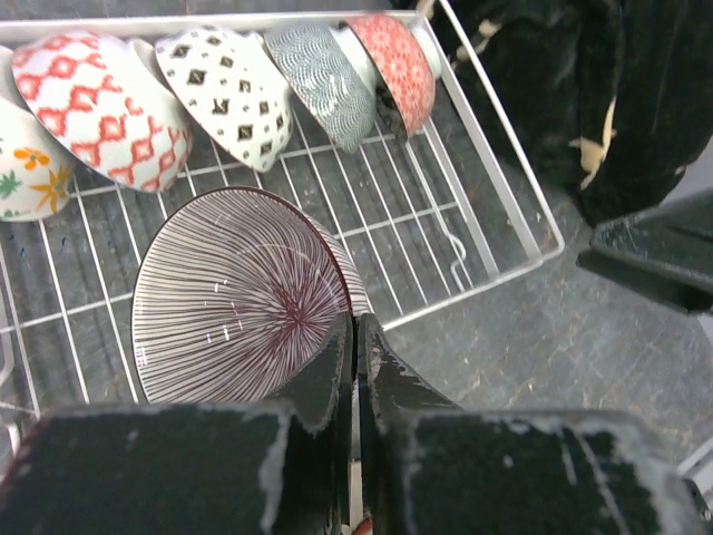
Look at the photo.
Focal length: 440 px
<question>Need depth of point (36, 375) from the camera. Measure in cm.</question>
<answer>Maybe 30.5 cm.</answer>
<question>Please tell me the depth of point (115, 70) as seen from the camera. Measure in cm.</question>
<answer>Approximately 25.5 cm.</answer>
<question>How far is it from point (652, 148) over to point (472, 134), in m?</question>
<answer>Approximately 0.201 m.</answer>
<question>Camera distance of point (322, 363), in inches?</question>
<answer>Roughly 3.8 in.</answer>
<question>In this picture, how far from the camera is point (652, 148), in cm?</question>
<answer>I'd estimate 43.7 cm.</answer>
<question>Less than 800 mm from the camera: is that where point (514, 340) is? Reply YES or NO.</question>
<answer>YES</answer>
